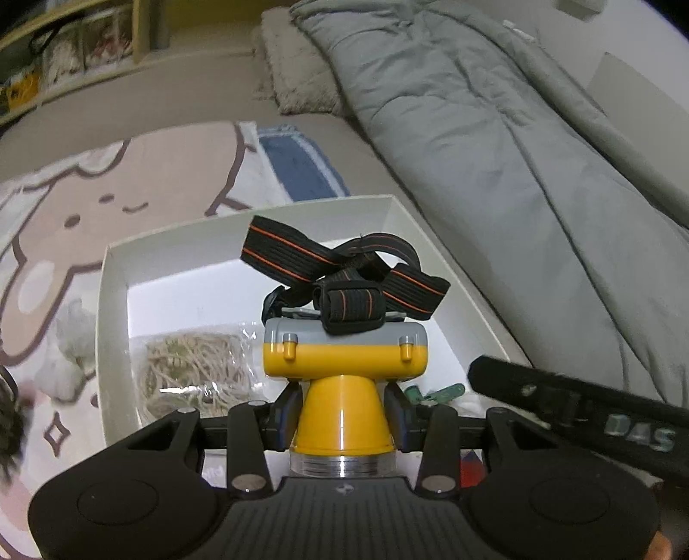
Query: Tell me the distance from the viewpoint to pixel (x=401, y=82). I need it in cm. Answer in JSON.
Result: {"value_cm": 40.9}
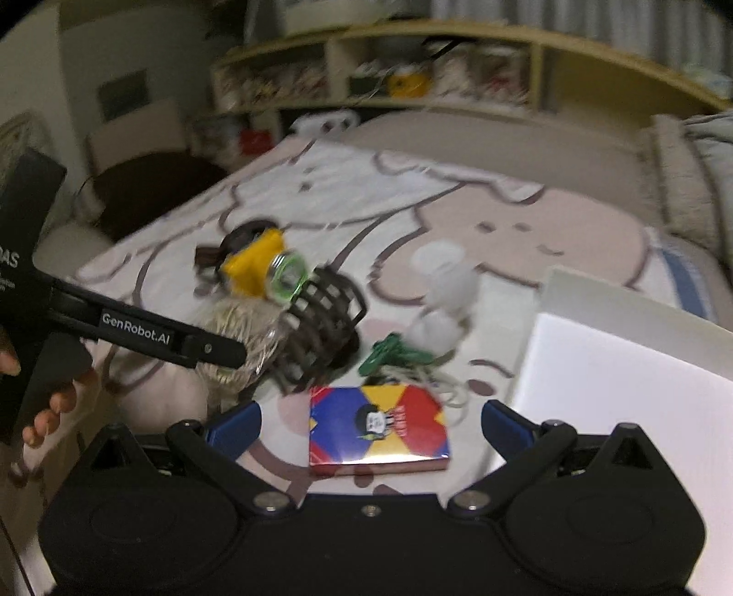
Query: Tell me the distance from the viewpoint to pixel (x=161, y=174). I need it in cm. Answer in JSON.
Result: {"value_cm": 91.1}
